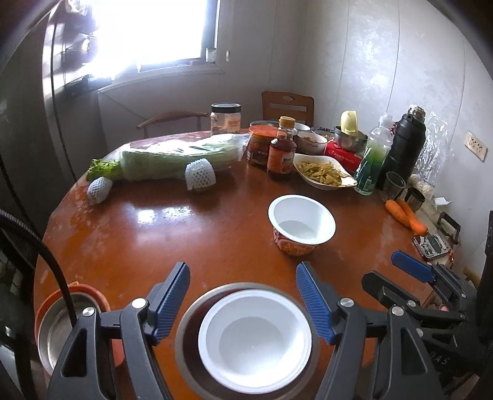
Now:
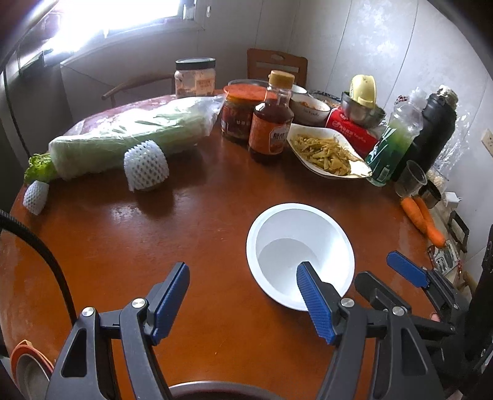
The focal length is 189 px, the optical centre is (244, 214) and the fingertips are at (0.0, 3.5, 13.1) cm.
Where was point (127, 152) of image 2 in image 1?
[188, 164]
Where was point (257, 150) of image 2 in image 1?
[273, 171]
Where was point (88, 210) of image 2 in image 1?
[150, 203]
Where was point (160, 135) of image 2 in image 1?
[209, 157]
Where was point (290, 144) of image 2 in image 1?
[295, 167]
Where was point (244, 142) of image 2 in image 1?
[264, 166]
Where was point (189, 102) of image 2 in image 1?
[227, 136]
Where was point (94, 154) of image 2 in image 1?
[161, 164]
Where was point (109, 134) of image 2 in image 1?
[172, 152]
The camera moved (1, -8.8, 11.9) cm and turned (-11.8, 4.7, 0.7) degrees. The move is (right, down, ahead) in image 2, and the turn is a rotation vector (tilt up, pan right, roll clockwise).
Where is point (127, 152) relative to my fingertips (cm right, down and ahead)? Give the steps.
In image 1: (188, 164)
Lens distortion: too large to triangulate
Estimated depth ≈ 19.9 cm
Right of the camera ≈ -15.1 cm
Down from the camera ≈ -8.0 cm
From the fingertips = (right, down, depth) - fingertips = (-15.1, -8.0, 19.9) - (0.0, 3.5, 13.1) = (-15.1, -11.5, 6.8) cm
Is that point where the fingertips would close? no
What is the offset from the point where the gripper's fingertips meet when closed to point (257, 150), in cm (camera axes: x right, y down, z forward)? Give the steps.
In image 1: (273, 171)
Lens distortion: small
With the camera's turn undone = (273, 171) rotated by (11.8, -4.7, -0.7) degrees = (258, 128)
Parallax in y = 128 - 150 = -22 px
Pixels from centre = 128 - 214 = -86 px
Depth = (focal length * move down - pixels from centre * move ahead) / parallax = (189 * (-8.8) - (-86) * 11.9) / (-22) = (-1663.2 - (-1023.4)) / (-22) = -639.8 / (-22) = 29.1 cm
Right of the camera ≈ 2.1 cm
Down from the camera ≈ -10.3 cm
From the fingertips = (right, down, depth) - fingertips = (2.1, -10.3, 29.1) - (0.0, 3.5, 13.1) = (2.1, -13.8, 16.0) cm
Is that point where the fingertips would close? no
